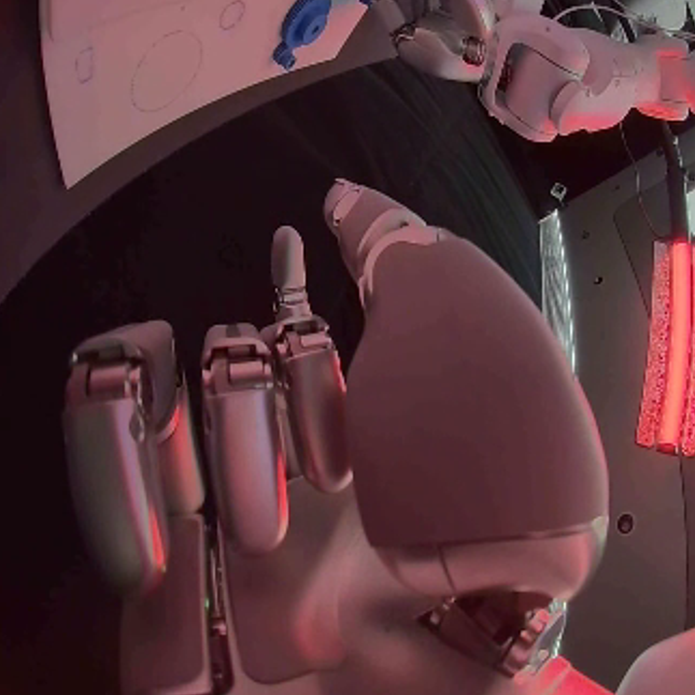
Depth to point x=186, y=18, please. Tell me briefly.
The range from the camera to point x=186, y=18 is 0.125m.
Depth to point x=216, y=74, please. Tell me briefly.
The range from the camera to point x=216, y=74 is 0.199m.
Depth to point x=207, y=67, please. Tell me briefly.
The range from the camera to point x=207, y=67 is 0.184m.
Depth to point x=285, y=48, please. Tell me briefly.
The range from the camera to point x=285, y=48 is 0.234m.
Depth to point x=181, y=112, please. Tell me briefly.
The range from the camera to point x=181, y=112 is 0.202m.
